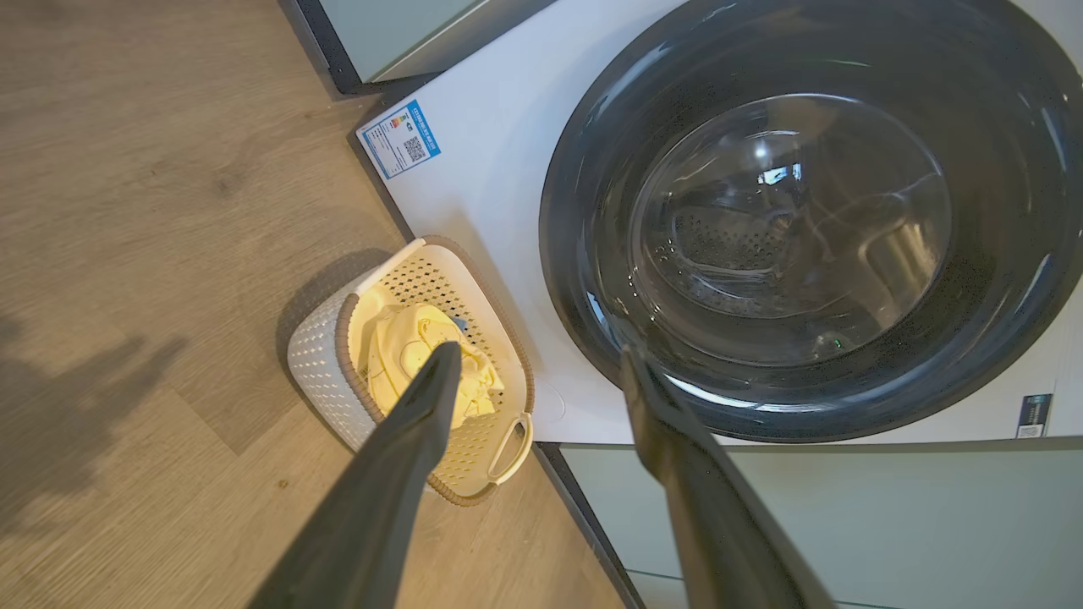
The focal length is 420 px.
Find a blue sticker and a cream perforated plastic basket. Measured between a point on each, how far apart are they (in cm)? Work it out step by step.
Blue sticker: pixel (400, 140), depth ≈ 55.1 cm
Cream perforated plastic basket: pixel (426, 276), depth ≈ 55.8 cm
Difference across the image ≈ 18.4 cm
Depth difference = 55.8 - 55.1 = 0.7 cm
Distance = sqrt(difference across the image^2 + depth difference^2) = sqrt(18.4^2 + 0.7^2) = 18.4 cm
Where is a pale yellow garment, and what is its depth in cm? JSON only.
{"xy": [415, 326], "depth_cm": 51.5}
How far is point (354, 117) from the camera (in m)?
0.622
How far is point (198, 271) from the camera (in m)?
0.422
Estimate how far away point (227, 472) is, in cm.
40.6
